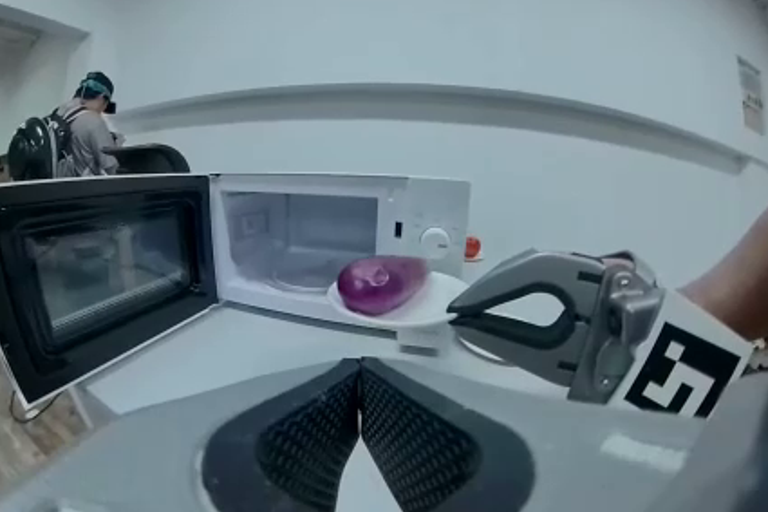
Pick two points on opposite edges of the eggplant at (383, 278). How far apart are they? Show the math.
Actual size ≈ 4.5 cm
Edge pixels: (383, 256), (383, 313)
Apparent size = 313 - 256 = 57 px
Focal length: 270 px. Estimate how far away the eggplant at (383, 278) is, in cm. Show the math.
Depth = focal length * actual size / apparent size = 270 * 4.5 / 57 = 21.3 cm
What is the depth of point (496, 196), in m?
1.416
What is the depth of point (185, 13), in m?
1.391
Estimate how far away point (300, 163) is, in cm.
157.4
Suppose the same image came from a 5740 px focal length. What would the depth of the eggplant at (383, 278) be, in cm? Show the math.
Depth = focal length * actual size / apparent size = 5740 * 4.5 / 57 = 453.2 cm
